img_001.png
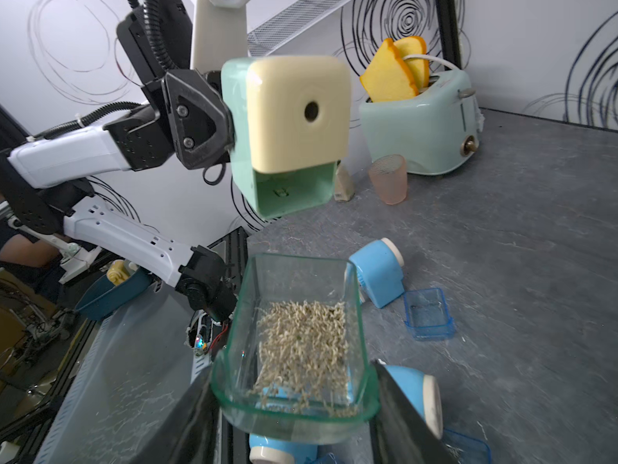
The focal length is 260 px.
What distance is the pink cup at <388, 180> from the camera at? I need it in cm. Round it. 53
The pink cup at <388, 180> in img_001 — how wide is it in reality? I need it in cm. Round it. 7
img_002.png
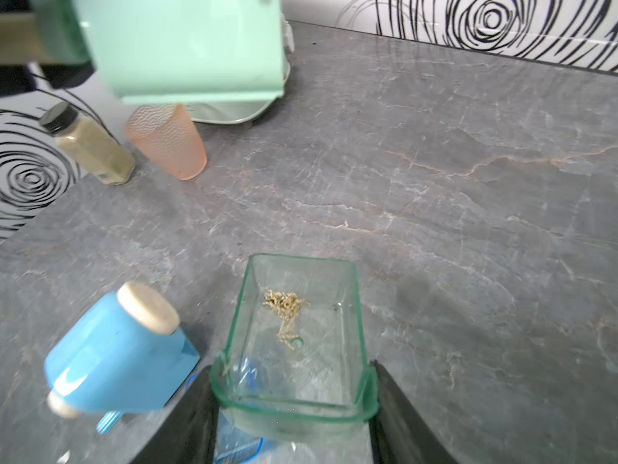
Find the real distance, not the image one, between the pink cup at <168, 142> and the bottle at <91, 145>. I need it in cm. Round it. 13
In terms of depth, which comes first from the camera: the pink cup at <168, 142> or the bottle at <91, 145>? pink cup
